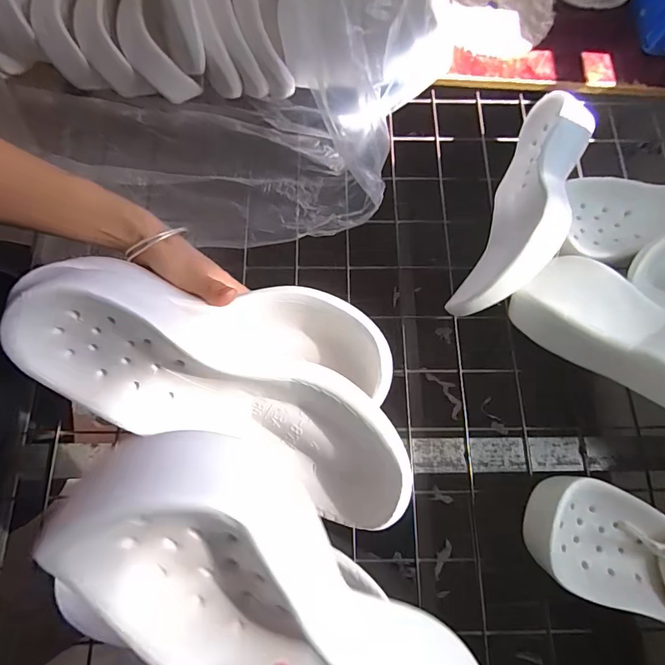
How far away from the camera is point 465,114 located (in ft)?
1.972

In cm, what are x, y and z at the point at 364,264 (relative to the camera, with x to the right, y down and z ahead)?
(4.1, -8.6, 53.2)

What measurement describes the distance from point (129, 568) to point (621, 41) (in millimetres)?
837

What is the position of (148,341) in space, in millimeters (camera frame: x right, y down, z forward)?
(-136, 7, 308)

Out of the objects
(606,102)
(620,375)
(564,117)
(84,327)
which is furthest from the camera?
(606,102)

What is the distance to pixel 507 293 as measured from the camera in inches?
16.52

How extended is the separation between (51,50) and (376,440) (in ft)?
1.975

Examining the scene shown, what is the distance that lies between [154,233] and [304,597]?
0.990 ft

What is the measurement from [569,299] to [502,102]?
0.336 m

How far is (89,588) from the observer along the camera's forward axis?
0.187 m

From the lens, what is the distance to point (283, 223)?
1.767ft

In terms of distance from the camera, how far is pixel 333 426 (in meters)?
0.327

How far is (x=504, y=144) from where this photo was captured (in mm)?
589

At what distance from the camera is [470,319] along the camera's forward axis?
0.512 meters

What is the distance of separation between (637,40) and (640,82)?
0.061 metres

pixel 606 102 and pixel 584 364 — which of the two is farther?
pixel 606 102

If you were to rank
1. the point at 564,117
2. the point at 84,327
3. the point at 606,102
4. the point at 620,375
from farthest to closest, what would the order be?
1. the point at 606,102
2. the point at 564,117
3. the point at 620,375
4. the point at 84,327

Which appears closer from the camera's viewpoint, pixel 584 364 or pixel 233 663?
pixel 233 663

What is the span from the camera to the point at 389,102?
0.523m

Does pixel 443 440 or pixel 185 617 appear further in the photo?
pixel 443 440

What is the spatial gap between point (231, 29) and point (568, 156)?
416 mm

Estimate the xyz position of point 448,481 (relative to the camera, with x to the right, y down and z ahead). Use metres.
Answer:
(0.128, 0.163, 0.457)

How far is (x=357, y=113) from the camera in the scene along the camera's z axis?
52.3 centimetres
